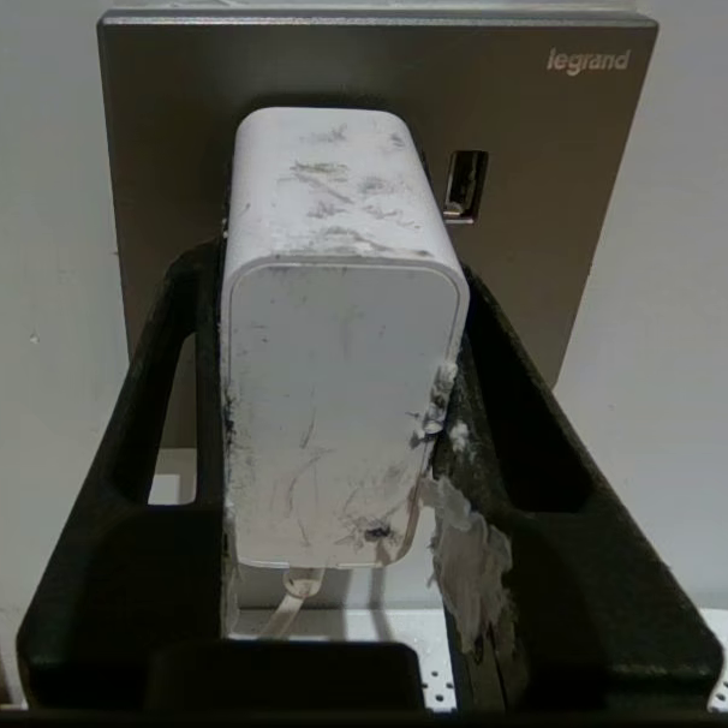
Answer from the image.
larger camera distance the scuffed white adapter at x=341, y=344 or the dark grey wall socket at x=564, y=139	the dark grey wall socket
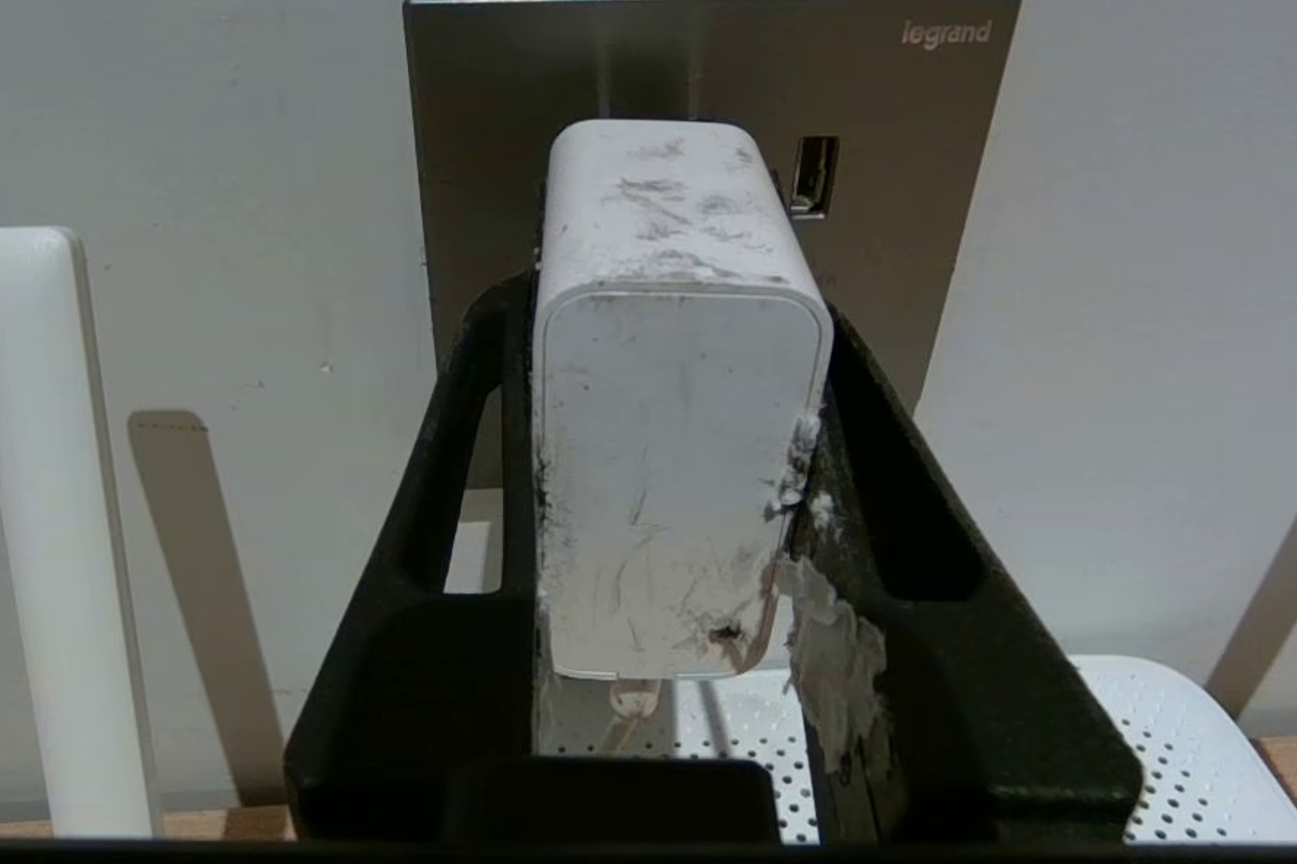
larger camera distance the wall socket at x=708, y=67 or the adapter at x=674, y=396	the wall socket
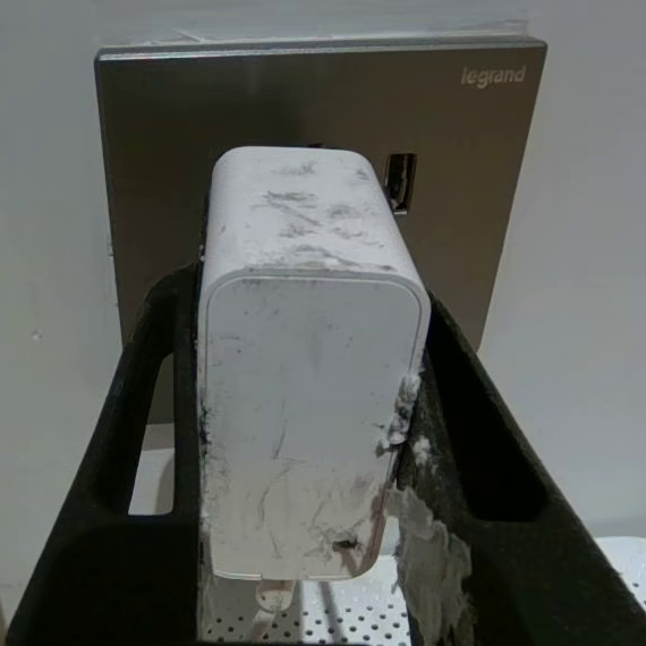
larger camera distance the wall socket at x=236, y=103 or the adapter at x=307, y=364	the wall socket
